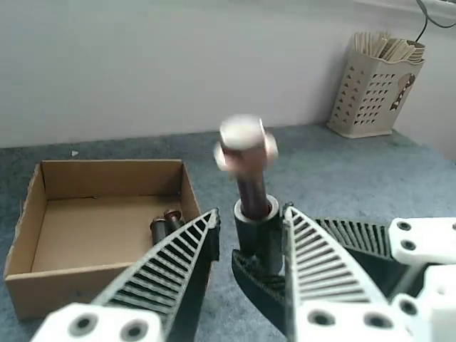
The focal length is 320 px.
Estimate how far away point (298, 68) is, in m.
0.600
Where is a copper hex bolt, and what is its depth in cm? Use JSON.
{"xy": [173, 215], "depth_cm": 34.8}
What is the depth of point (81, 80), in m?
0.432
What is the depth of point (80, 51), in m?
0.413
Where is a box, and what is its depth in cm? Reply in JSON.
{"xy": [89, 210], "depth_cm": 35.5}
